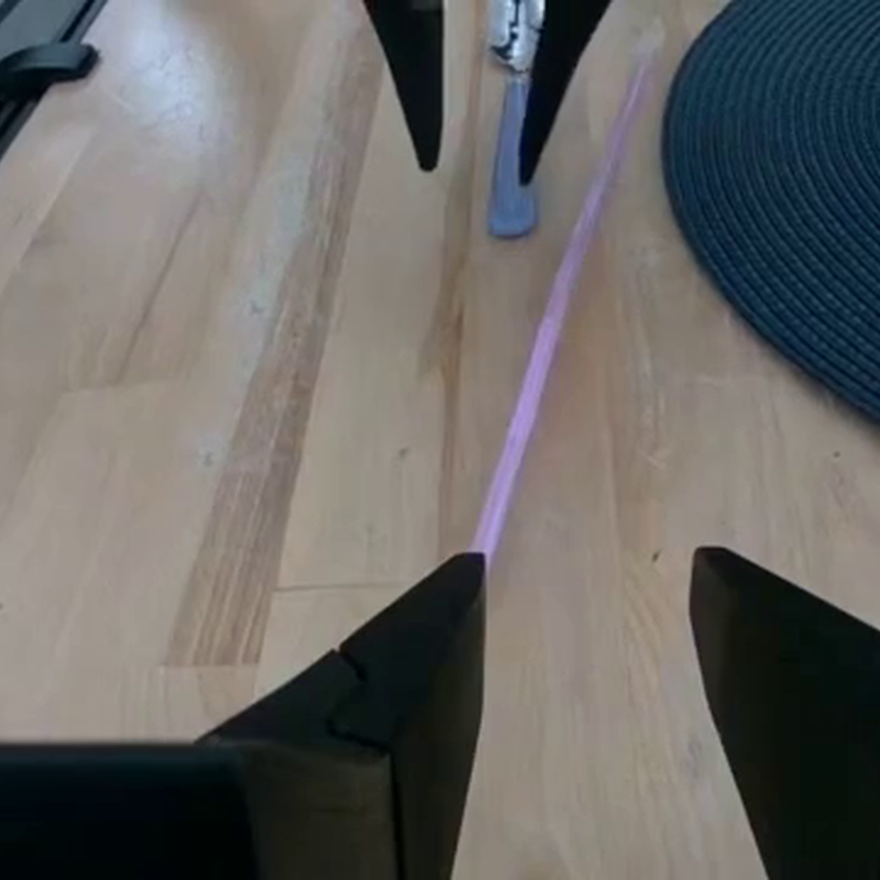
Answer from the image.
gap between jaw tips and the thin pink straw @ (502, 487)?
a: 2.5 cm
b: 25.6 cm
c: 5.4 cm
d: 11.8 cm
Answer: d
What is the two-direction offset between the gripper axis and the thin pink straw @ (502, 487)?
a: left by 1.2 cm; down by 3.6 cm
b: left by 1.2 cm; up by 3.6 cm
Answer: a
